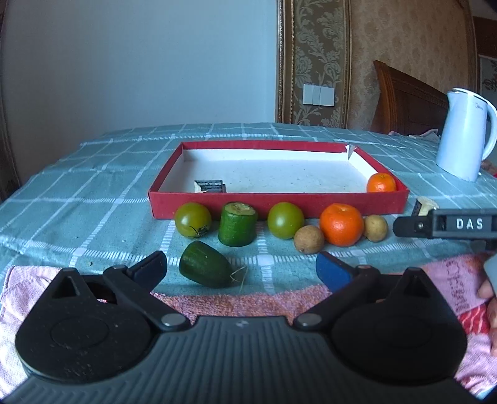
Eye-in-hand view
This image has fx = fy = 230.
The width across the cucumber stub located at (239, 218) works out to 1.2in.
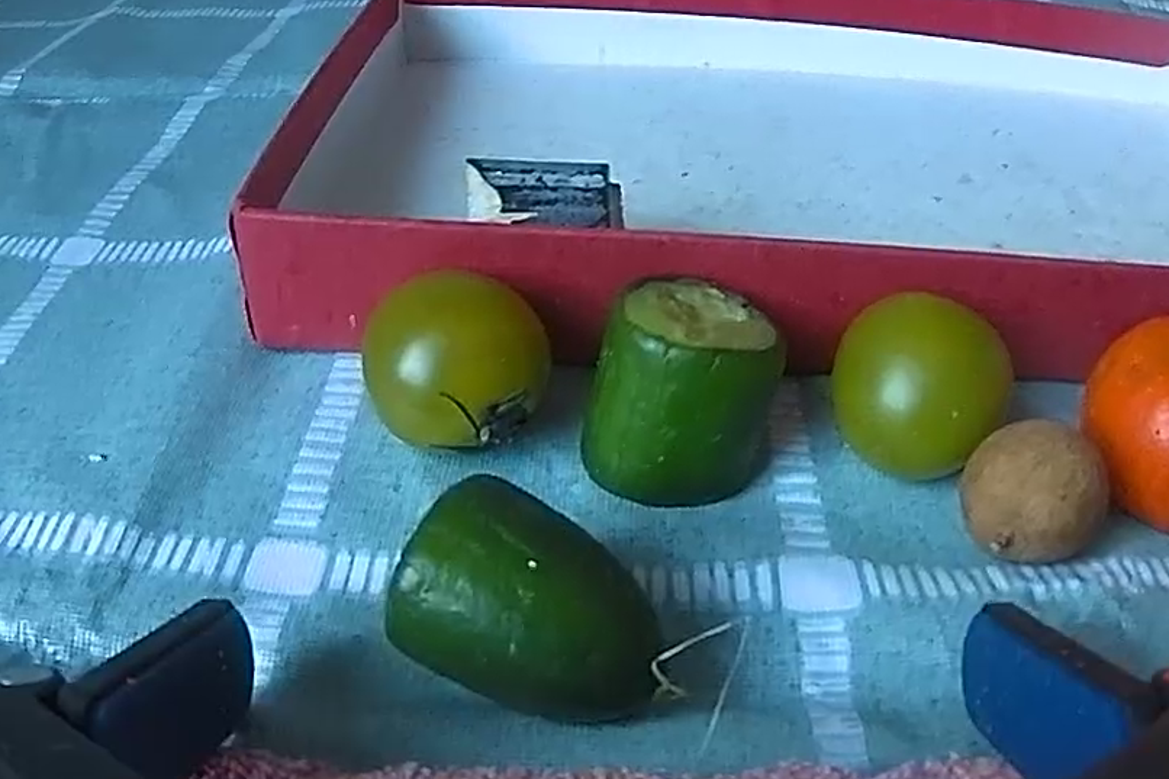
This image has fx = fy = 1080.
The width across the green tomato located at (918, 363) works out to 1.2in.
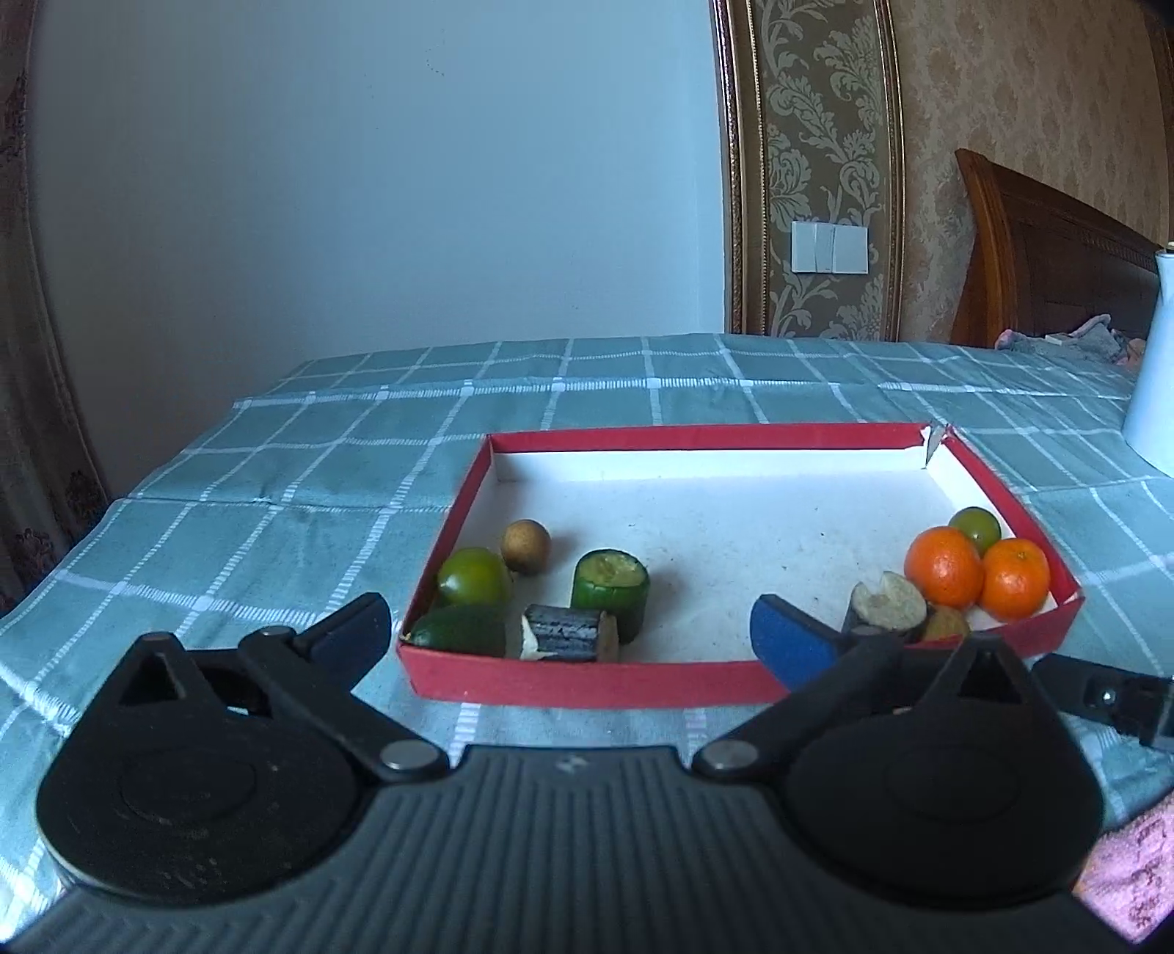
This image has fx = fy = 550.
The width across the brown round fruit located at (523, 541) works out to 0.9in.
